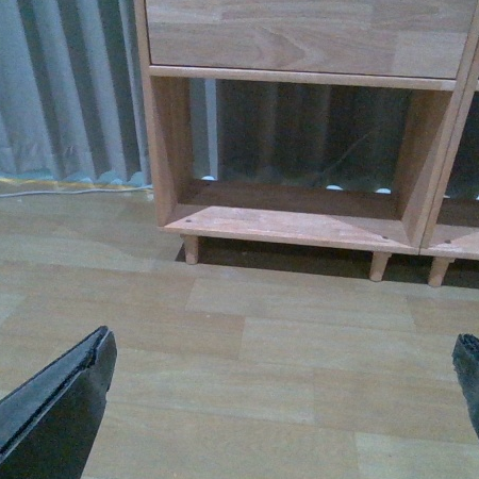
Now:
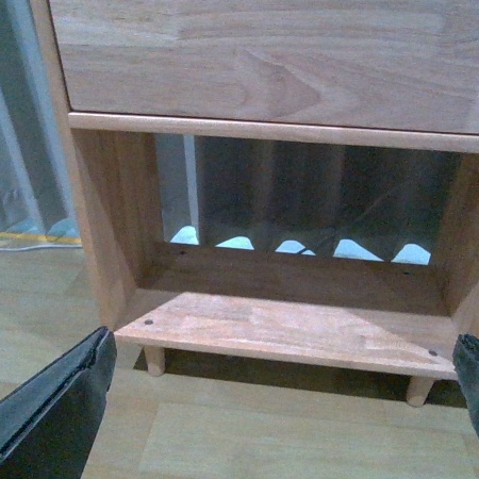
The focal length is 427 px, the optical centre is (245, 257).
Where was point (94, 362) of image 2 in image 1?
on the gripper
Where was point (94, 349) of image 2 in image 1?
on the gripper
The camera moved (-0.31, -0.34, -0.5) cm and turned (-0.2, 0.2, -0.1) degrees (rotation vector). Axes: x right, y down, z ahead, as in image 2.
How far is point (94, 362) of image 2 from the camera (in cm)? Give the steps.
Same point in image 1: it moves with the camera, so can't triangulate
Depth ~ 8.8 cm
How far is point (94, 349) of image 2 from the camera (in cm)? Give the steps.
Same point in image 1: it moves with the camera, so can't triangulate
Depth ~ 8.9 cm
